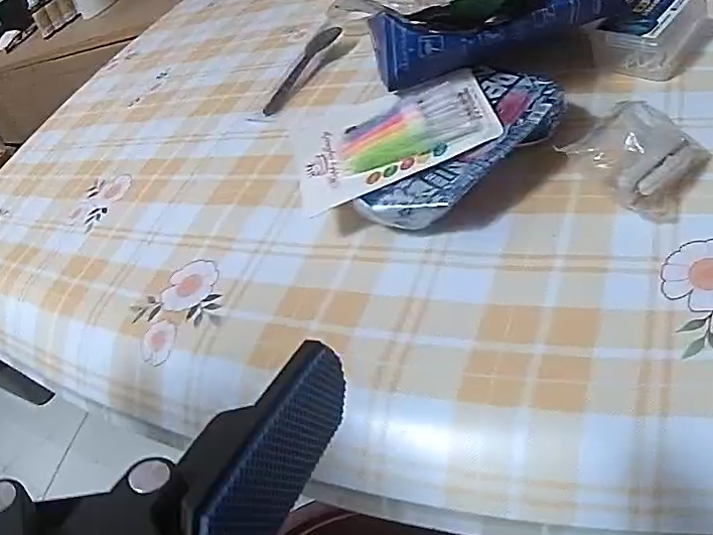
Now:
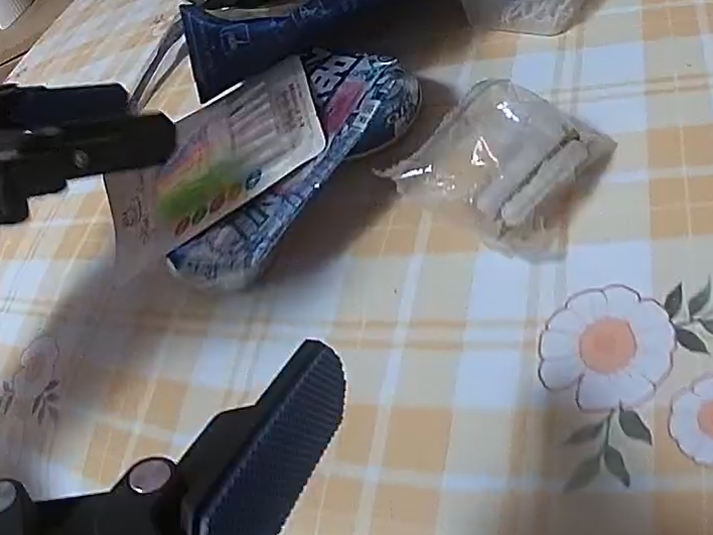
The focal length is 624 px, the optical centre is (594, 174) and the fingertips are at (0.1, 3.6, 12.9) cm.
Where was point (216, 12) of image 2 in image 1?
[416, 24]
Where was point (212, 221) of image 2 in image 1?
[404, 175]
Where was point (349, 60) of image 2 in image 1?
[513, 77]
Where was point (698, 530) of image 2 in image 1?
out of view
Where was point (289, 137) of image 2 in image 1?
[470, 124]
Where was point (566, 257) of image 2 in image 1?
[679, 221]
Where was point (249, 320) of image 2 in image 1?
[427, 251]
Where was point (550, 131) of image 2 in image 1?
[673, 136]
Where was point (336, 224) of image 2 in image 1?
[502, 191]
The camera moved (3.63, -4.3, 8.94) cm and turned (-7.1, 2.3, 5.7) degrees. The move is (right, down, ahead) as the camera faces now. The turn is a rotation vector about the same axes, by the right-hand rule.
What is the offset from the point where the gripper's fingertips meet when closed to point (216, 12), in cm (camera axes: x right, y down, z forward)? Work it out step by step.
In image 1: (416, 24)
Lens distortion: too large to triangulate
Estimated depth ≈ 21.2 cm
Right of the camera ≈ -15.3 cm
Down from the camera ≈ -6.6 cm
From the fingertips = (right, down, depth) - fingertips = (-15.3, -6.6, 21.2) - (0.1, 3.6, 12.9) = (-15.4, -10.2, 8.3) cm
Would closing now pinch that exact spot? no
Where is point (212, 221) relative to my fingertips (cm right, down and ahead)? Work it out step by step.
In image 1: (404, 175)
Lens distortion: too large to triangulate
Estimated depth ≈ 19.9 cm
Right of the camera ≈ -14.1 cm
Down from the camera ≈ 1.7 cm
From the fingertips = (right, down, depth) - fingertips = (-14.1, 1.7, 19.9) - (0.1, 3.6, 12.9) = (-14.2, -1.9, 7.0) cm
Would closing now pinch that exact spot? no
